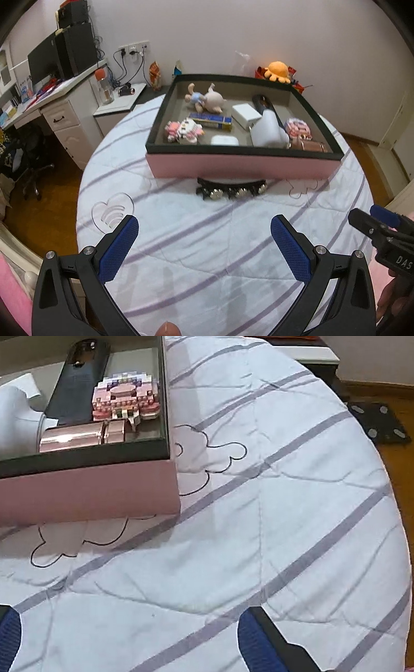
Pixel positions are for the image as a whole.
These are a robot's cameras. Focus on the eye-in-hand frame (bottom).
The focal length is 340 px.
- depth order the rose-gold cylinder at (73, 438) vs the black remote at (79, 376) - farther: black remote
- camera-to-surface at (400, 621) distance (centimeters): 17
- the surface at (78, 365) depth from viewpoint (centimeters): 29
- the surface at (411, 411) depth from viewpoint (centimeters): 143
